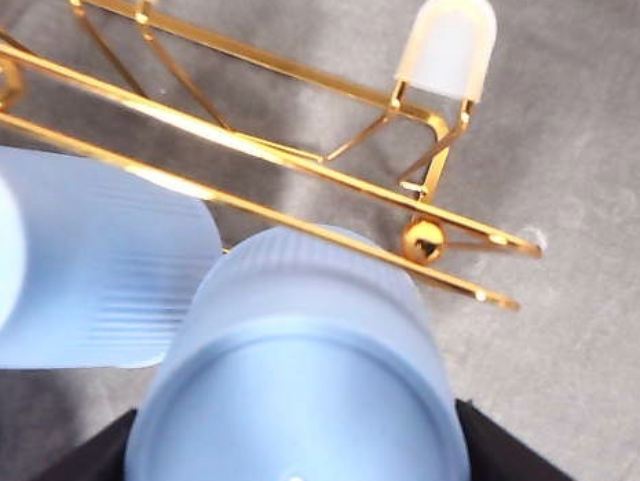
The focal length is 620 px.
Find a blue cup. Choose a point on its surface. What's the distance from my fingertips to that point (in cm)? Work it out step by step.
Where the fingertips would meet: pixel (300, 428), depth ≈ 12.3 cm
Blue cup: pixel (299, 461), depth ≈ 9.6 cm
Forward = object depth − fingertip depth = 9.6 − 12.3 = -2.7 cm
Right of the fingertips ≈ 0.0 cm
Down from the fingertips ≈ -0.1 cm
Distance = √(forward² + right² + down²) = √((-2.7)² + 0.0² + (-0.1)²) = 2.7 cm
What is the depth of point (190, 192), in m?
0.192
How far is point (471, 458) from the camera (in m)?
0.106
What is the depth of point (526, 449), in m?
0.102
